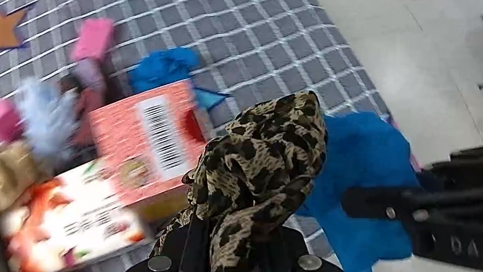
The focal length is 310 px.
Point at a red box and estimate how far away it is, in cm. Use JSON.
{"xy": [150, 141], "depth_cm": 20.9}
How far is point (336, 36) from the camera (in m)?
0.457
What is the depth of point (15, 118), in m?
0.300
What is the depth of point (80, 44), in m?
0.374
